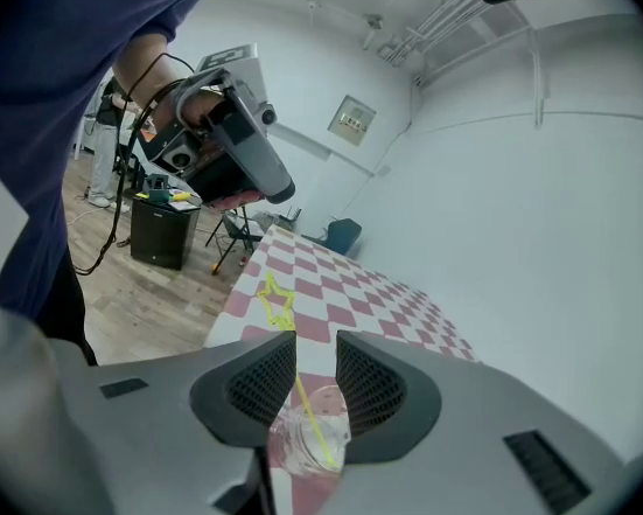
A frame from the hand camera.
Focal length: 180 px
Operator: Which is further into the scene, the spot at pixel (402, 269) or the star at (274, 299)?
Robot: spot at pixel (402, 269)
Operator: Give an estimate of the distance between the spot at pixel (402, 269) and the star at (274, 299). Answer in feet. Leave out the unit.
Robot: 3.9
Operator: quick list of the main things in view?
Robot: gripper jaws, checkered tablecloth, yellow star stick, clear container, person holding a grey device, black cabinet, chair, wall box
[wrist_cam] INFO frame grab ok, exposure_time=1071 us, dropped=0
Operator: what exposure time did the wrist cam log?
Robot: The log shows an exposure time of 1071 us.
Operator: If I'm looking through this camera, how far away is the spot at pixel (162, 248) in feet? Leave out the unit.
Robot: 3.4
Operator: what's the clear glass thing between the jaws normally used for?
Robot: holding drinks or other contents
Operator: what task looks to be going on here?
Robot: Someone seems to be using hand-held grippers to handle a yellow star-topped stick and a clear glass container at a table.
